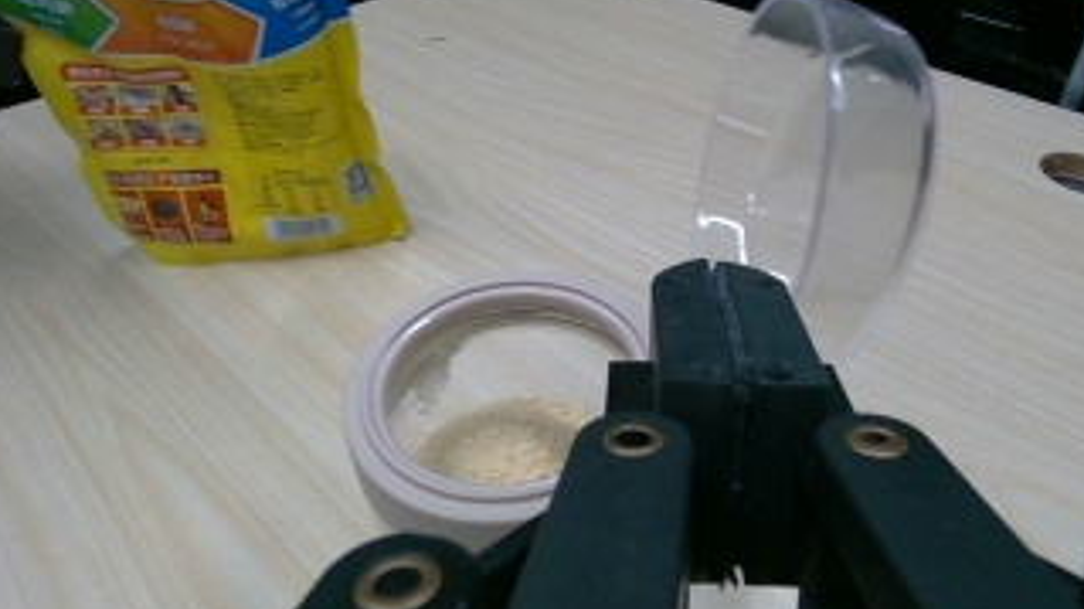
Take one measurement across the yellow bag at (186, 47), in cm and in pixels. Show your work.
Physical size ~ 13.4 cm
Edge pixels: (40, 87), (349, 4)
Size in pixels = sqrt((349 - 40)**2 + (87 - 4)**2) = 320 px
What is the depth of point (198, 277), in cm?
34.7
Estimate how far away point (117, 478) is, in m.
0.262
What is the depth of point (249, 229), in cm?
34.4
